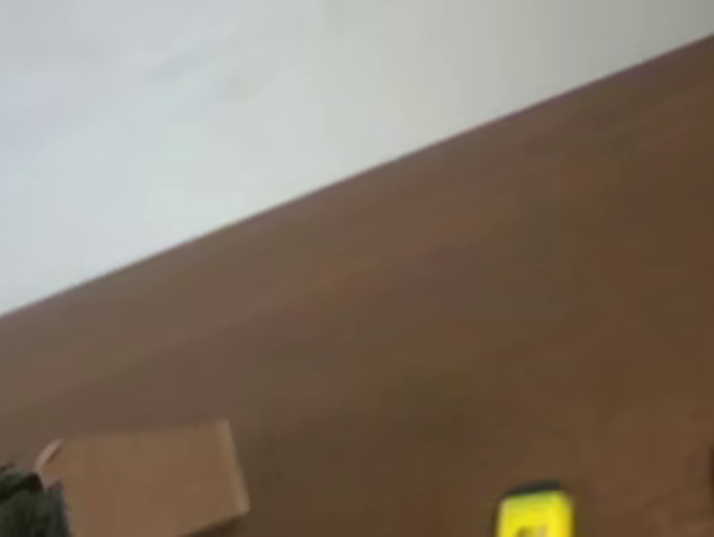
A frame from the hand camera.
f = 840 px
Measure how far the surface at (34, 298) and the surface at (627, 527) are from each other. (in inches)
20.7 inches

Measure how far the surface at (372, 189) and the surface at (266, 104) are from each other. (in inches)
3.9 inches

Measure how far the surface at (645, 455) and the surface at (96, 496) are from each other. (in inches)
7.5 inches

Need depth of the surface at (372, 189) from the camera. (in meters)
0.604 meters

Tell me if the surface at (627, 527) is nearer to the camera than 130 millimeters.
no

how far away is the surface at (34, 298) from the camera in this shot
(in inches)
26.9 inches

